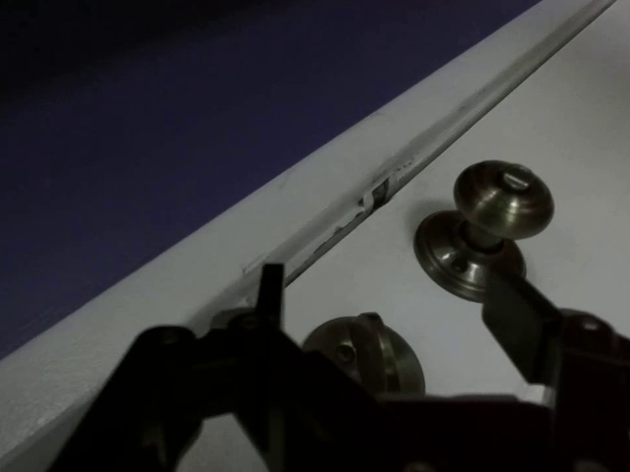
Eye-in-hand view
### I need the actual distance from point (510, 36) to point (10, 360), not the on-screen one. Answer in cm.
That's roughly 49.4 centimetres.

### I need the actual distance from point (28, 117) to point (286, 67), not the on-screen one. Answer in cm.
That's roughly 19.9 centimetres.

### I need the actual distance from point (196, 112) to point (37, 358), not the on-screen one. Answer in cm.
That's roughly 20.8 centimetres.

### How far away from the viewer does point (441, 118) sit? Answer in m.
Maybe 0.368 metres.

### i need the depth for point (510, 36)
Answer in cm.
Looks like 48.1 centimetres.

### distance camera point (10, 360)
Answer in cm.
It's 19.5 centimetres away.

